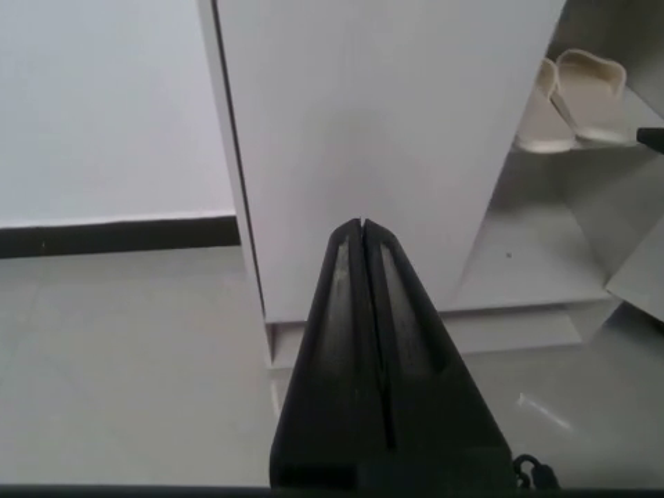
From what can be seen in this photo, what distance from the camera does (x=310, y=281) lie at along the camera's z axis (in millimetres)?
408

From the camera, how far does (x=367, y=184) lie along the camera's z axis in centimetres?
33.3

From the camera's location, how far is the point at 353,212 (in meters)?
0.351

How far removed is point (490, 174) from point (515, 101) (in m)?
0.061

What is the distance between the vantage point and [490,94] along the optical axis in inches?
11.41

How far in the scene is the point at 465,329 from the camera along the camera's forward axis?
585mm

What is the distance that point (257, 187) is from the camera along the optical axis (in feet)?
1.055

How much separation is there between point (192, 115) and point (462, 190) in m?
0.318

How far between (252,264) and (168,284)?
0.271 meters

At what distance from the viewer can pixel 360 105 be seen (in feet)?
0.935

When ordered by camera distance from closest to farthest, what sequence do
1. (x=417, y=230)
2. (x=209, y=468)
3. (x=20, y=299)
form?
(x=417, y=230) < (x=209, y=468) < (x=20, y=299)

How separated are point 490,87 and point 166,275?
48.2 centimetres

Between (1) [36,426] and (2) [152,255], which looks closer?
(1) [36,426]

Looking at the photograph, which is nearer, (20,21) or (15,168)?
(20,21)

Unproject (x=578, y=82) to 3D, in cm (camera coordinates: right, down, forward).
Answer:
(24.6, -16.6, 45.0)

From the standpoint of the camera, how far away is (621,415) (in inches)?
21.22

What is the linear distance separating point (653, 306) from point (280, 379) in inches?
16.41

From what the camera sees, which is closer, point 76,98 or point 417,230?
point 417,230

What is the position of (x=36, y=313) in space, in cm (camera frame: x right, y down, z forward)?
(-38.7, 8.4, 57.2)

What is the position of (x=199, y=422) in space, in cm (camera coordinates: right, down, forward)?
(-15.1, 19.8, 50.3)

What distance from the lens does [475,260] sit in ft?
1.710

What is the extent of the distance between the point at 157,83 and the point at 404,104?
312mm

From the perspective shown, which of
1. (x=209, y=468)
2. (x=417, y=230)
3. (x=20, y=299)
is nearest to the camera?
(x=417, y=230)
